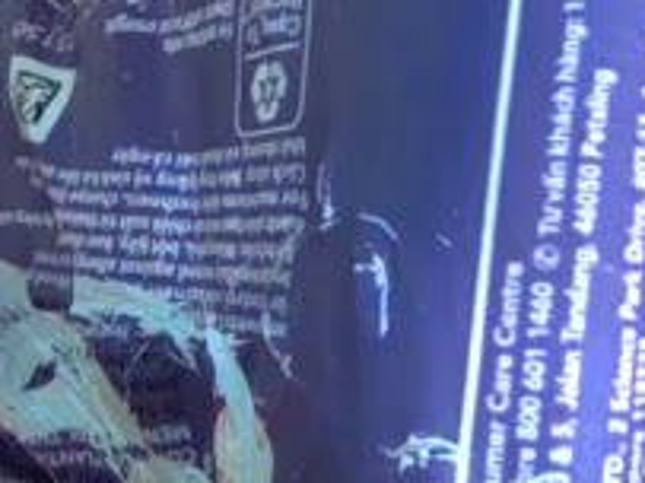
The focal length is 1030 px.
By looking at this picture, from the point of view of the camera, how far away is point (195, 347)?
0.091 meters

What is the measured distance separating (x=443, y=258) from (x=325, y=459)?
1.7 centimetres

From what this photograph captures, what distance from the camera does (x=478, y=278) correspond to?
0.065 metres

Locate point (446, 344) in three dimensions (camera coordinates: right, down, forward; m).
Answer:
(0.008, 0.007, 0.066)

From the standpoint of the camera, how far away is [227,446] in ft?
0.283

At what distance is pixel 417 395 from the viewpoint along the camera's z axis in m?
0.067

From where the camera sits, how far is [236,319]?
85mm

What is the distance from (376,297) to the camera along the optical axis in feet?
0.228

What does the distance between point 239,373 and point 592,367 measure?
0.031 m

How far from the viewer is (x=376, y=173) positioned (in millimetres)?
71

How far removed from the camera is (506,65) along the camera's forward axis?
0.065 meters

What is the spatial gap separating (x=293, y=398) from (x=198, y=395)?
17 mm

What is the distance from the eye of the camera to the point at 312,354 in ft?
0.245

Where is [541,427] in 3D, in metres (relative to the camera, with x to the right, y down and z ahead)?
(0.014, 0.012, 0.064)

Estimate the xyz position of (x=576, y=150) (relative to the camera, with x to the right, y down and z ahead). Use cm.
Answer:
(1.6, -0.6, 6.4)

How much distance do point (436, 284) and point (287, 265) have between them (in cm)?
1.5
